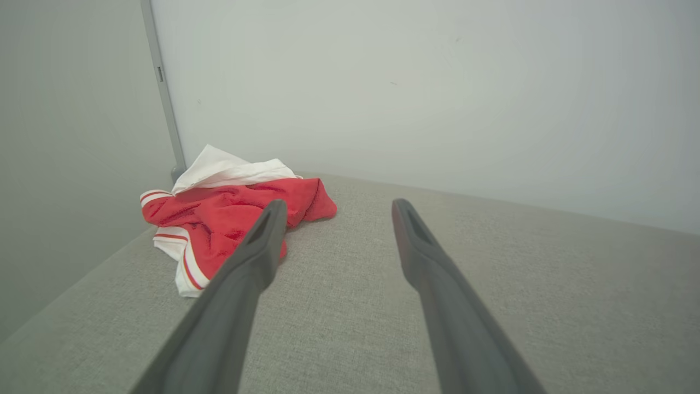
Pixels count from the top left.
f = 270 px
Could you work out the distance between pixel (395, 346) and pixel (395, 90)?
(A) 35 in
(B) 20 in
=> B
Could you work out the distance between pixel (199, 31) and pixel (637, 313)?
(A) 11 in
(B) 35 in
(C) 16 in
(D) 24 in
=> B
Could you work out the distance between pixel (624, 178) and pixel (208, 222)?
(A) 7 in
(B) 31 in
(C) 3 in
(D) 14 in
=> B
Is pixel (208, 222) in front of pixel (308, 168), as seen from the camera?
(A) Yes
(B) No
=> A
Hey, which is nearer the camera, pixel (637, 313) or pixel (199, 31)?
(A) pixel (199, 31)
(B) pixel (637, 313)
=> B
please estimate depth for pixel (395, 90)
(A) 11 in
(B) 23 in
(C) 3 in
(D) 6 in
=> B
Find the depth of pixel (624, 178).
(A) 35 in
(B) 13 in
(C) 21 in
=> C
